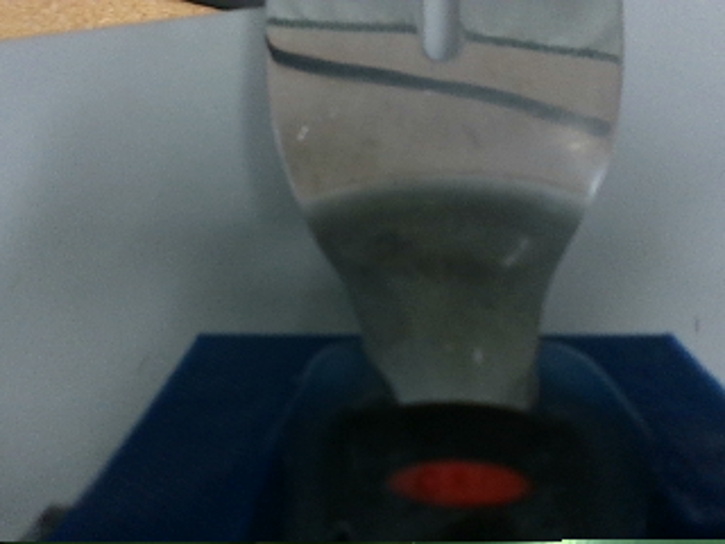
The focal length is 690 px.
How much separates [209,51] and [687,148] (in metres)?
0.079

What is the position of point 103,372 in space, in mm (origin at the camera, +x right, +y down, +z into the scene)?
(-39, 15, 101)

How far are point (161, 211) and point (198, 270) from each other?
12 mm

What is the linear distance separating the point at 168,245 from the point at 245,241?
0.012 meters

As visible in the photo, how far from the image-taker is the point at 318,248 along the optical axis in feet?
0.344

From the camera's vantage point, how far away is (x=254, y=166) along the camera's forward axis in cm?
11.0

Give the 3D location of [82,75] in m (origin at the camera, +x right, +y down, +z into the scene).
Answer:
(-0.048, -0.032, 0.115)

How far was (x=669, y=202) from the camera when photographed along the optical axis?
0.351 feet

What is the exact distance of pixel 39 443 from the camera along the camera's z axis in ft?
0.322

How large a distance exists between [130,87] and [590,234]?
7.7cm

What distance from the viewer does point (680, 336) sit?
0.332ft

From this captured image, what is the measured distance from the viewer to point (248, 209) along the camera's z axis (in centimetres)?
10.7

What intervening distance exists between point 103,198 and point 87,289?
0.048 ft

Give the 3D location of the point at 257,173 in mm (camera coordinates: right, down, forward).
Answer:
(-18, -15, 109)

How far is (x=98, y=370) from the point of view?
10.1cm

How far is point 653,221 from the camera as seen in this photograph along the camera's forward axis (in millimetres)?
106

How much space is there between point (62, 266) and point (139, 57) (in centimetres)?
3.7

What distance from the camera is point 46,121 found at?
113 millimetres
